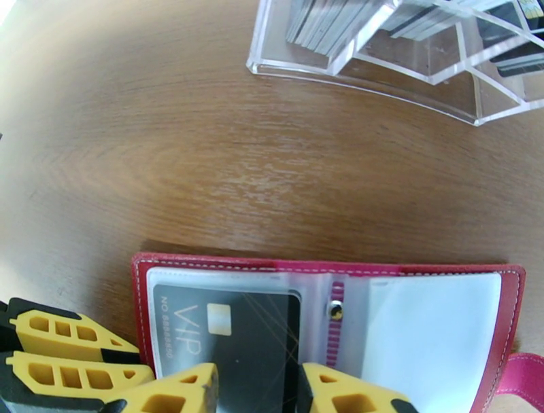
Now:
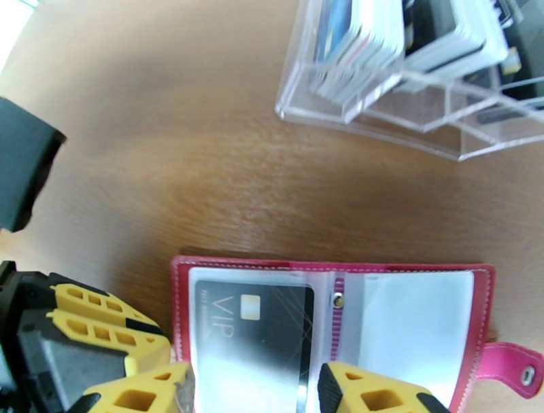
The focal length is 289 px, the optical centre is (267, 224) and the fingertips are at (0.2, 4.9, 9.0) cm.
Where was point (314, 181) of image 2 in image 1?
[300, 154]
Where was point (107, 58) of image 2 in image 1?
[75, 33]
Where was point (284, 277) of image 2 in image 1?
[261, 281]
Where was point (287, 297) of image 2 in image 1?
[265, 307]
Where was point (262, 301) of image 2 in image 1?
[233, 312]
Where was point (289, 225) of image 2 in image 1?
[274, 214]
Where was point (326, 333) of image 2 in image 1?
[320, 351]
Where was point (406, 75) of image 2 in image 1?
[406, 1]
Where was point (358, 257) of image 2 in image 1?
[363, 255]
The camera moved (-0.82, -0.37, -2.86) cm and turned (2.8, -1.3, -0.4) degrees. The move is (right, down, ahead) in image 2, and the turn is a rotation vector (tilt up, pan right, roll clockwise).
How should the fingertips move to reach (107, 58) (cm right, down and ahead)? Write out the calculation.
In image 1: (75, 33)
Lens distortion: too large to triangulate
Depth by eye ≈ 16.7 cm
Right of the camera ≈ -12.6 cm
Down from the camera ≈ -13.0 cm
From the fingertips = (right, down, depth) − fingertips = (-12.6, -13.0, 16.7) − (0.2, 4.9, 9.0) = (-12.8, -17.9, 7.7) cm
Between the fingers? no
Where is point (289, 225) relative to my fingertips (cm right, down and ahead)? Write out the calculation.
In image 1: (274, 214)
Lens distortion: small
Corrected for the turn = (274, 214) rotated by (-2.8, 1.3, 0.4) degrees = (281, 228)
Shift in x = 281 − 289 = -8 px, too small to triangulate
Depth by eye ≈ 13.1 cm
Right of the camera = (x − centre x) × depth ÷ focal length = (289 − 267) × 13.1 ÷ 289 = 1.0 cm
Down from the camera = (y − centre y) × depth ÷ focal length = (225 − 224) × 13.1 ÷ 289 = 0.0 cm
From the fingertips = (right, down, depth) − fingertips = (1.0, 0.0, 13.1) − (0.2, 4.9, 9.0) = (0.8, -4.9, 4.1) cm
Between the fingers? no
